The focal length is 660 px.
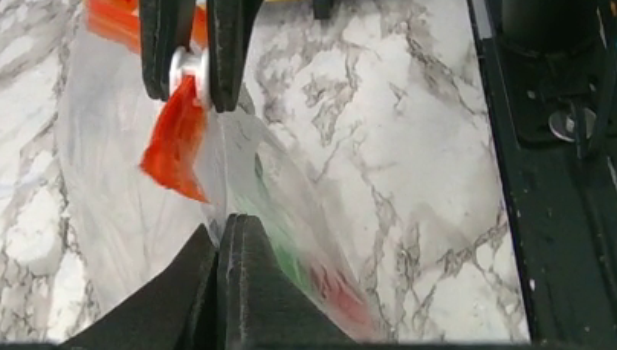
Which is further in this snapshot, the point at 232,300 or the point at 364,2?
the point at 364,2

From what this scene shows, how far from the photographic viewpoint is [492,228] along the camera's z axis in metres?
0.415

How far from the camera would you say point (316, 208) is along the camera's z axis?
1.449 feet

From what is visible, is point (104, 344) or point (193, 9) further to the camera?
point (193, 9)

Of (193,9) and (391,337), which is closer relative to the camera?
(193,9)

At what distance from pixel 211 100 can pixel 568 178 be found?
0.323 m

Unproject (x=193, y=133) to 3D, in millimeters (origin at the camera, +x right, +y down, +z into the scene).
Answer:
(-26, -9, 148)

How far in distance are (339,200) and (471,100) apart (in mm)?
123

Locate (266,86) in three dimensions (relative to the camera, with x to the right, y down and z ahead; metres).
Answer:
(-0.034, -0.071, 0.526)

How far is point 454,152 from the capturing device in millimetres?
455

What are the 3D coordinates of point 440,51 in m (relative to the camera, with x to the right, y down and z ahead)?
(0.100, -0.095, 0.514)

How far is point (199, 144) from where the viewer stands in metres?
0.150

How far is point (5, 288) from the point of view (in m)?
0.455

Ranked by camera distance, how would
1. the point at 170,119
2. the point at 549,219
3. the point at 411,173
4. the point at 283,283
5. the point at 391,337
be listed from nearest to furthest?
the point at 283,283 < the point at 170,119 < the point at 391,337 < the point at 549,219 < the point at 411,173

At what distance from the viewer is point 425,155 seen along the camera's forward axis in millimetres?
457

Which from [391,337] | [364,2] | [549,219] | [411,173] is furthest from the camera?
[364,2]

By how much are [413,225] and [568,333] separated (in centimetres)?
10.8

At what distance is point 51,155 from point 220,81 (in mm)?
413

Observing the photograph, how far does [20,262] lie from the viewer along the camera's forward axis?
18.34 inches

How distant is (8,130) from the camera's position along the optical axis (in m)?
0.555

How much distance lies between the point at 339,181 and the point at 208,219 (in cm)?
32.3

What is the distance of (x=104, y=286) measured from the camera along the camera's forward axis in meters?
0.433

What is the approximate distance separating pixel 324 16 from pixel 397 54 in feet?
0.238
